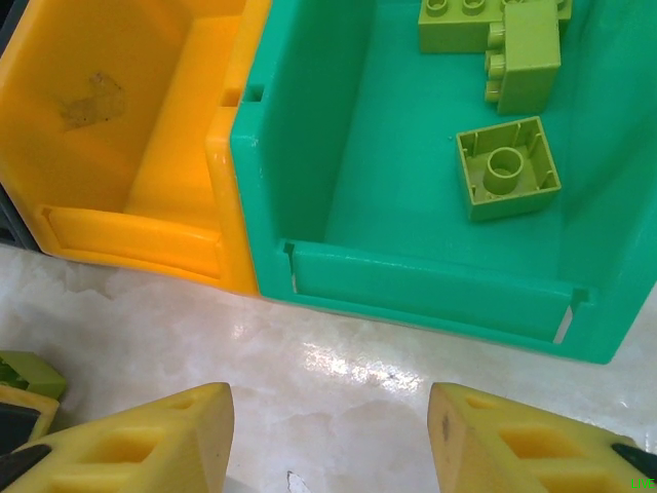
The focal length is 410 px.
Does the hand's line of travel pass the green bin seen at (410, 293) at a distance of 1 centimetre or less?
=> no
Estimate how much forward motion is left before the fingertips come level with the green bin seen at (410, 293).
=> 4.7 centimetres
